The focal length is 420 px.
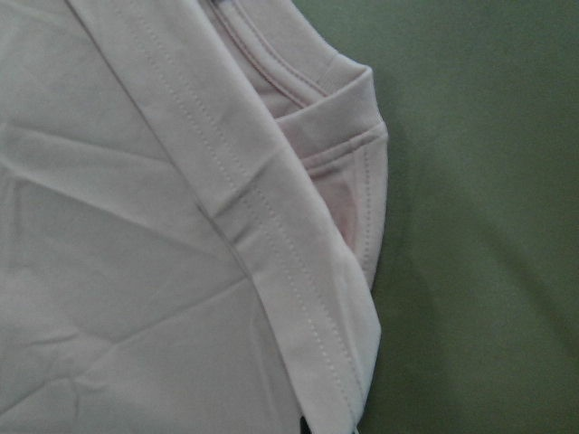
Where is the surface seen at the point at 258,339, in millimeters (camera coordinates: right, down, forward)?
(-12, 46, 154)

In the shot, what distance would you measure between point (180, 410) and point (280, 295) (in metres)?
0.057

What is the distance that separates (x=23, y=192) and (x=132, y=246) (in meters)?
0.046

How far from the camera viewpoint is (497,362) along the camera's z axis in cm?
15.0

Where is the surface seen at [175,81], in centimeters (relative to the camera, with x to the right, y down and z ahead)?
(-4.2, -4.9, 15.2)

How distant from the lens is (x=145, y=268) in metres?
0.155

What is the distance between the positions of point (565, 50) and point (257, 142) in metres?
0.115

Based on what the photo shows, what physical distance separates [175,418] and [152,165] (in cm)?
9.4

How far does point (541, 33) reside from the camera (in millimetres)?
149

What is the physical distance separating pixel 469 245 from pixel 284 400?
0.088 metres

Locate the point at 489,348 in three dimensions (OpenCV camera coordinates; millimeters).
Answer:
(72, 48, 150)

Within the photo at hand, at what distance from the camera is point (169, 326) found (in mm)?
155

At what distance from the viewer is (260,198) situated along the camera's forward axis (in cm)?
14.9

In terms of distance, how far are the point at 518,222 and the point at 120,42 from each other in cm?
15.9

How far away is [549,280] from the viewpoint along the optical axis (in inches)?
5.88

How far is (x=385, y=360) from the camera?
0.152 meters

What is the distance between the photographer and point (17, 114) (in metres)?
0.155

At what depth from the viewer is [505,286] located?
15.0cm
